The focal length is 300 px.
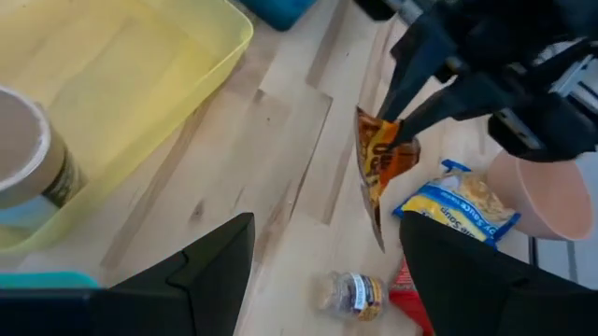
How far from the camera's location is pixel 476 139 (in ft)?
1.57

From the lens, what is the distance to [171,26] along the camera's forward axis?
321 mm

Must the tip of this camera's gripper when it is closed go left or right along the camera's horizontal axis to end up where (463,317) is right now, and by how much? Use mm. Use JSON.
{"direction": "right", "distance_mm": 29}

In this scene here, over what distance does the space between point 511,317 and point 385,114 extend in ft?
0.50

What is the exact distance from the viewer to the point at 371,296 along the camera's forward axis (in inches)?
10.59

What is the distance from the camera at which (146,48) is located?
0.988 ft

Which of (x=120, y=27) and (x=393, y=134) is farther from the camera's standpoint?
(x=120, y=27)

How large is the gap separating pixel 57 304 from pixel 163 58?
0.32m

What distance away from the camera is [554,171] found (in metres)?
0.45

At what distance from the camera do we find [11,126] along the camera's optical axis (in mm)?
142

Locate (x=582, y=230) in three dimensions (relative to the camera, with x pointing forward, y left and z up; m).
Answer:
(0.393, -0.369, -0.078)

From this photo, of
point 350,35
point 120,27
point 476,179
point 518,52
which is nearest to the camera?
point 518,52

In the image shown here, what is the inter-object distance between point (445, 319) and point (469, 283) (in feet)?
0.06

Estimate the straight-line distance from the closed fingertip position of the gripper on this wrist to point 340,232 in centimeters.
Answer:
22.2

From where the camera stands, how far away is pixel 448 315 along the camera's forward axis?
78 mm

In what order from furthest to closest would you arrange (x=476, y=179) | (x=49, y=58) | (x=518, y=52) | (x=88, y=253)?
(x=476, y=179) > (x=49, y=58) > (x=88, y=253) > (x=518, y=52)

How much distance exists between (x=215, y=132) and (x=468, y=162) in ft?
1.21

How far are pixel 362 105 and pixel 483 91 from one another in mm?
221

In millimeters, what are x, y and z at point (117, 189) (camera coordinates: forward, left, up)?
(250, 154, -15)

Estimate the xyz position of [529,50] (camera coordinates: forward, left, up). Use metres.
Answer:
(0.178, -0.136, 0.072)

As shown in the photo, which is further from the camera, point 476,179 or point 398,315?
point 476,179

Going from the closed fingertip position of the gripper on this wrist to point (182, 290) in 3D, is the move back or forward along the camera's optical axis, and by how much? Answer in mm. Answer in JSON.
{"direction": "back", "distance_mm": 53}

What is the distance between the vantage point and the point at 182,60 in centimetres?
31.3

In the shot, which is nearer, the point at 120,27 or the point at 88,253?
the point at 88,253

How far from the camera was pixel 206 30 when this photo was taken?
315 millimetres

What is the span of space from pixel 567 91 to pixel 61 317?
738 mm

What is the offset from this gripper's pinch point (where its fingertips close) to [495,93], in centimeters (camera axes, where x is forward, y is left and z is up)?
(7.1, -10.7, 6.6)
